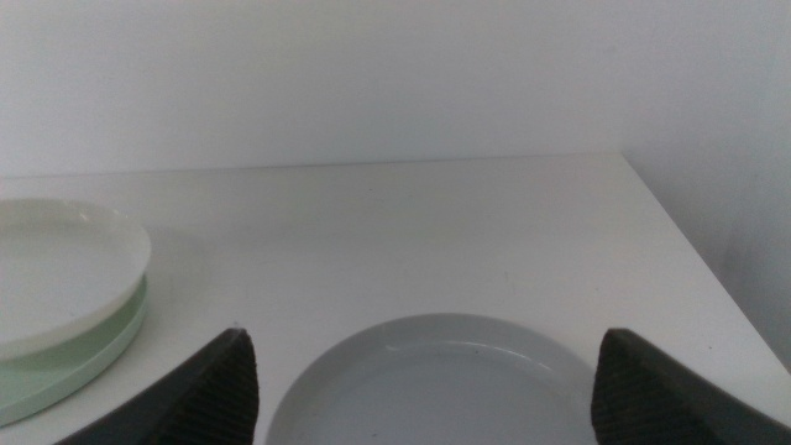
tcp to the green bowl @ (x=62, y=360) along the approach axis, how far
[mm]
The remaining forward travel before the fingers are even with the green bowl @ (x=62, y=360) is 214 mm.
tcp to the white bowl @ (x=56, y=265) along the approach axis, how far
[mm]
The remaining forward travel before the fingers are even with the white bowl @ (x=56, y=265) is 318 mm.
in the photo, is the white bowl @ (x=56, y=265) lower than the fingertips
No.
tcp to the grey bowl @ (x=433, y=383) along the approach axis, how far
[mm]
The remaining forward travel before the fingers are even with the grey bowl @ (x=433, y=383) is 186 mm.
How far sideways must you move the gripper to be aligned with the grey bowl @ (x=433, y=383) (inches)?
Measured sideways from the fingers, the position of the grey bowl @ (x=433, y=383) is 0.6 in right.
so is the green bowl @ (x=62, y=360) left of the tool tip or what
yes
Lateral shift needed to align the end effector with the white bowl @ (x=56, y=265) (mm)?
The sideways correction needed to align the end effector with the white bowl @ (x=56, y=265) is 286 mm left.
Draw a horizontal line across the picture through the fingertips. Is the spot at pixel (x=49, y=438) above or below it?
The spot at pixel (x=49, y=438) appears below the fingertips in the picture.
